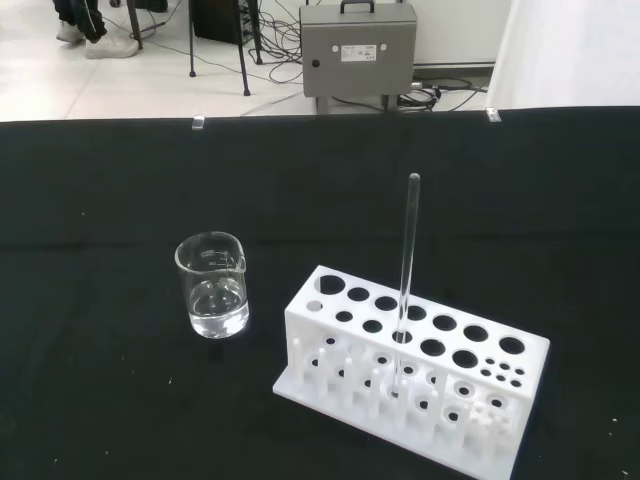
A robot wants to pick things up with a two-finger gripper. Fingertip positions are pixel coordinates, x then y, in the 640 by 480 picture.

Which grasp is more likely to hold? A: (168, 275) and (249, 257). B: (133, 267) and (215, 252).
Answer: A

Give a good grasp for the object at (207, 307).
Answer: [[168, 280], [254, 266]]

